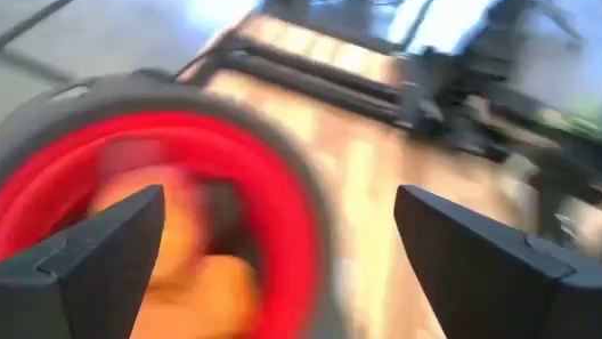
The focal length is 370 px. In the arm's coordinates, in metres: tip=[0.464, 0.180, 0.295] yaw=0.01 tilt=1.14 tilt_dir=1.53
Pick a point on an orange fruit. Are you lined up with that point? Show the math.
Orange fruit: at (200, 269)
Going straight down, the gripper lands: below the picture
Gap right in the picture ≈ -0.031 m
Gap up in the picture ≈ 0.036 m
Picture right, in the arm's axes = (cos(yaw), sin(yaw)) = (cos(0.01), sin(0.01)) = (1.000, 0.010)
Picture up, in the arm's axes = (-sin(yaw), cos(yaw)) = (-0.010, 1.000)
Move = gap right * picture right + gap up * picture up = -0.031 * (1.000, 0.010) + 0.036 * (-0.010, 1.000) = (-0.031, 0.036) m
New position = tip + move = (0.464, 0.180) + (-0.031, 0.036) = (0.433, 0.216) m
Length of the move = sqrt((-0.031)^2 + 0.036^2) = 0.048 m
Lined up (within 0.02 m)? 0.048 >= 0.02, so no
